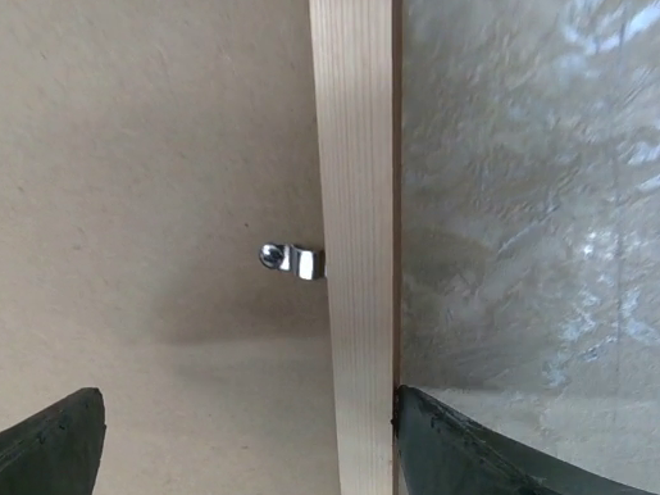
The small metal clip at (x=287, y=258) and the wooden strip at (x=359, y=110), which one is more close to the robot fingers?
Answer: The small metal clip
